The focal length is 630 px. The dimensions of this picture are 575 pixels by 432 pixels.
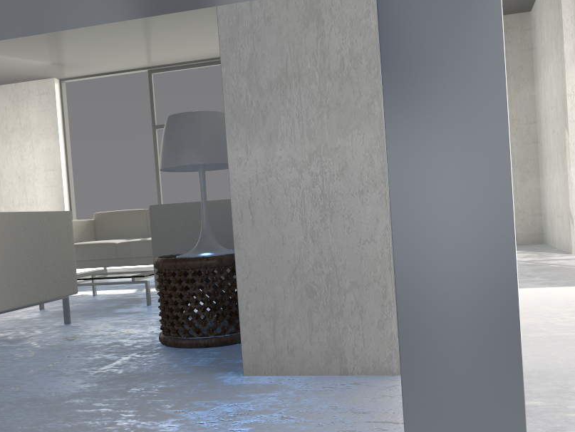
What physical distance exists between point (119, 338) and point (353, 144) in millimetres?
1505

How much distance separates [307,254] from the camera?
1.89 meters

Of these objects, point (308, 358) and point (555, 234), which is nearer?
point (308, 358)

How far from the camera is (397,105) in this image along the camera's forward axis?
1.79ft

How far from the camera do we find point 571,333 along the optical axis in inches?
87.5

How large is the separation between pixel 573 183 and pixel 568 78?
86 centimetres

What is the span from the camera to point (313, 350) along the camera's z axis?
1892 millimetres

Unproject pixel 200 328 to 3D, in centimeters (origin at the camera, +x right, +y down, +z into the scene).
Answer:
(-34, 44, 244)

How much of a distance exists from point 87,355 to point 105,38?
5.07m

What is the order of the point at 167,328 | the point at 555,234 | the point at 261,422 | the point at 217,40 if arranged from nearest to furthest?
the point at 261,422 < the point at 167,328 < the point at 555,234 < the point at 217,40

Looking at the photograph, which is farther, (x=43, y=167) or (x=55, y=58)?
(x=43, y=167)

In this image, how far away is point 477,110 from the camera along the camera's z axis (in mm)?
531

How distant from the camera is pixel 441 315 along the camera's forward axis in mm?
540

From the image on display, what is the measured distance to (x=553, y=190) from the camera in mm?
6040

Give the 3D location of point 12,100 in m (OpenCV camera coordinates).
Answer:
(-3.66, -1.53, 8.47)

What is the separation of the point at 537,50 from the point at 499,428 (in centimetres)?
676

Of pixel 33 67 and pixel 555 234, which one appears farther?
pixel 33 67

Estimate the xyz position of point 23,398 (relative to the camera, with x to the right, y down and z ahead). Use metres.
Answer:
(-0.79, 0.54, 1.86)

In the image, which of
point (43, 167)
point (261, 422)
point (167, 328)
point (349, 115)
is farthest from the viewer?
point (43, 167)

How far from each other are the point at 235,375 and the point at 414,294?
4.95ft

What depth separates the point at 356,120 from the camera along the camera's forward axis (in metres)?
1.85

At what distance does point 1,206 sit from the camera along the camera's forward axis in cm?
855

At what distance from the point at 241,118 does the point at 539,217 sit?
573cm
